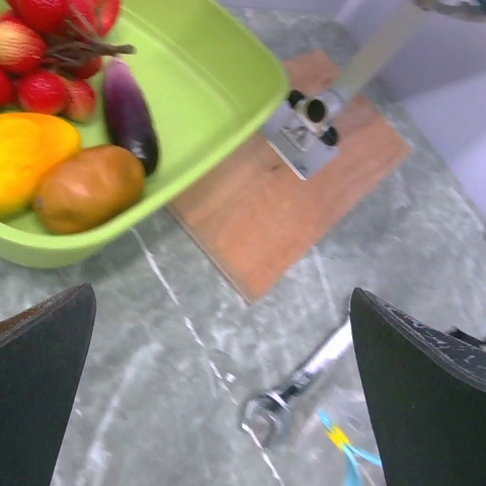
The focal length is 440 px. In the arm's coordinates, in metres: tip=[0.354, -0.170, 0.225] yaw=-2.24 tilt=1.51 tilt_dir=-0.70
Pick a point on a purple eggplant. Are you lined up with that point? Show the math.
Purple eggplant: pixel (126, 111)
Going straight down, the gripper lands at: (91, 423)
Error right in the picture ≈ -0.033 m, after correcting for the viewing angle (in raw pixels, the point is right of the landing spot)
Error up in the picture ≈ 0.243 m
Picture right, in the arm's axes = (cos(yaw), sin(yaw)) = (cos(-2.24), sin(-2.24)) = (-0.620, -0.784)
Picture up, in the arm's axes = (-sin(yaw), cos(yaw)) = (0.784, -0.620)
Move = error right × picture right + error up × picture up = -0.033 × (-0.620, -0.784) + 0.243 × (0.784, -0.620) = (0.211, -0.125) m
New position = tip + move = (0.354, -0.170) + (0.211, -0.125) = (0.565, -0.295) m
Distance to move = √(0.211² + (-0.125)²) = 0.245 m
Lined up (within 0.02 m)? 0.245 ≥ 0.02, so no
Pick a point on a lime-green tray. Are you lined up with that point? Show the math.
Lime-green tray: pixel (210, 75)
Going straight down, the gripper lands at: (91, 423)
Error right in the picture ≈ 0.049 m
Error up in the picture ≈ 0.378 m
Picture right, in the arm's axes = (cos(yaw), sin(yaw)) = (cos(-2.24), sin(-2.24)) = (-0.620, -0.784)
Picture up, in the arm's axes = (-sin(yaw), cos(yaw)) = (0.784, -0.620)
Move = error right × picture right + error up × picture up = 0.049 × (-0.620, -0.784) + 0.378 × (0.784, -0.620) = (0.266, -0.273) m
New position = tip + move = (0.354, -0.170) + (0.266, -0.273) = (0.620, -0.443) m
Distance to move = √(0.266² + (-0.273)²) = 0.381 m
Lined up (within 0.02 m)? 0.381 ≥ 0.02, so no
